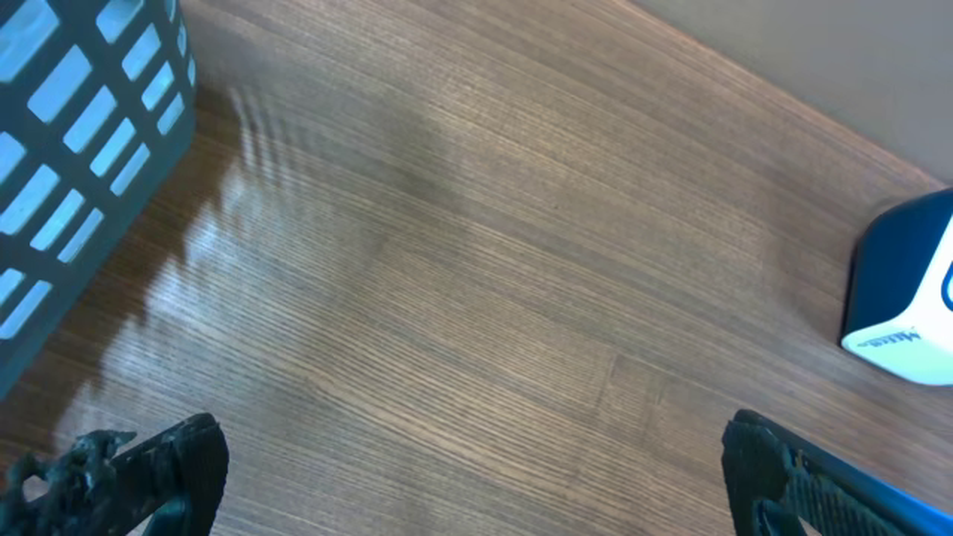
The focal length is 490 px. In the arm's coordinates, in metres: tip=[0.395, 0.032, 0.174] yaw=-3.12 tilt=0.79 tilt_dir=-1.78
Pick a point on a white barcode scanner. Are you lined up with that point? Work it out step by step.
White barcode scanner: pixel (898, 313)
Going straight down, the gripper lands at: (399, 428)
Gap right in the picture ≈ 0.314 m
Gap up in the picture ≈ 0.073 m
Picture right, in the arm's axes = (cos(yaw), sin(yaw)) = (cos(-3.12), sin(-3.12)) = (-1.000, -0.022)
Picture up, in the arm's axes = (-sin(yaw), cos(yaw)) = (0.022, -1.000)
Move = gap right · picture right + gap up · picture up = 0.314 · (-1.000, -0.022) + 0.073 · (0.022, -1.000) = (-0.312, -0.080) m
Goal = tip + move = (0.395, 0.032) + (-0.312, -0.080) = (0.083, -0.048) m
Length of the move = √((-0.312)² + (-0.080)²) = 0.322 m
Lined up (within 0.02 m)? 0.322 ≥ 0.02, so no
